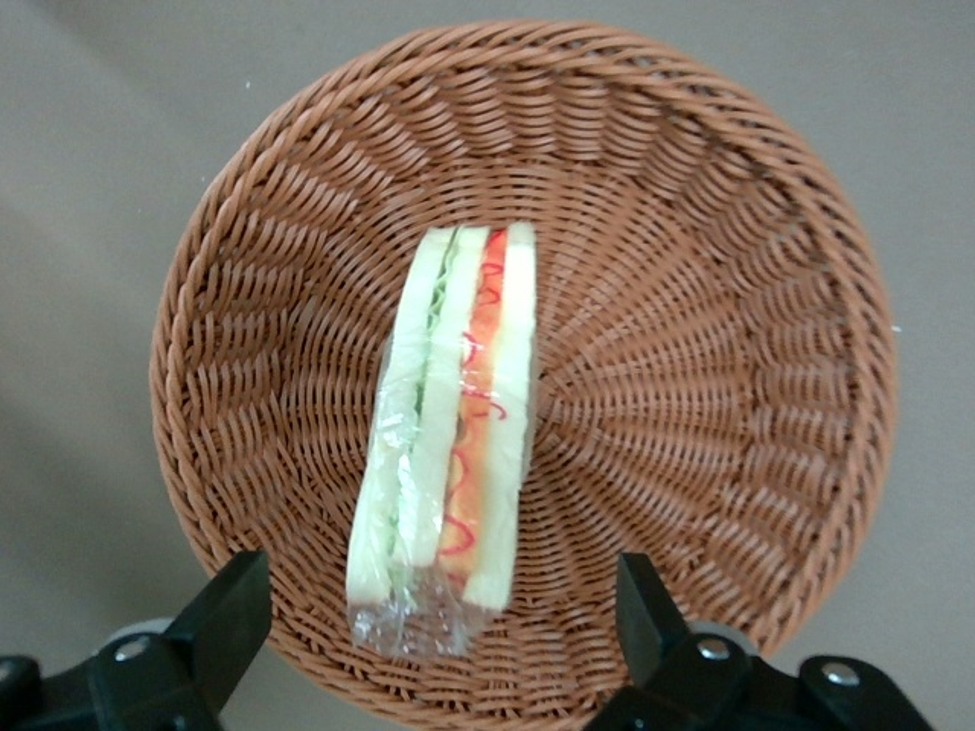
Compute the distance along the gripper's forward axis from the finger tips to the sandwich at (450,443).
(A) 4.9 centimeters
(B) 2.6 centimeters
B
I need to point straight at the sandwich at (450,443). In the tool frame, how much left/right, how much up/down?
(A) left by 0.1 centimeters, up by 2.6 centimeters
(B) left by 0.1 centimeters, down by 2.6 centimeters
A
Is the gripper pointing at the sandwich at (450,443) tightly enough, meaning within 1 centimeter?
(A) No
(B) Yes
A
